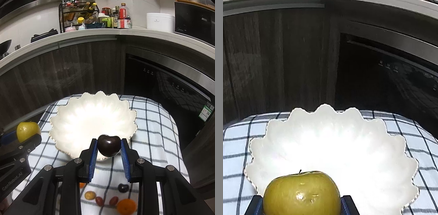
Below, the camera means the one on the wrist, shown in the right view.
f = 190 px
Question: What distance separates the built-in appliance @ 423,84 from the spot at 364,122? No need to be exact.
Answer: Approx. 27 cm.

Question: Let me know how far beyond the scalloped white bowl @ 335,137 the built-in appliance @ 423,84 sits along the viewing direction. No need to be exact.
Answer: Approx. 13 cm.

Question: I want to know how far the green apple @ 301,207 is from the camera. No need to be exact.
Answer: Approx. 9 cm.

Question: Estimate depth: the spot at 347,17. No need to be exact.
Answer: Approx. 63 cm.

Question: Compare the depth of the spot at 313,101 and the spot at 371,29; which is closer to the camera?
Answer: The spot at 371,29.

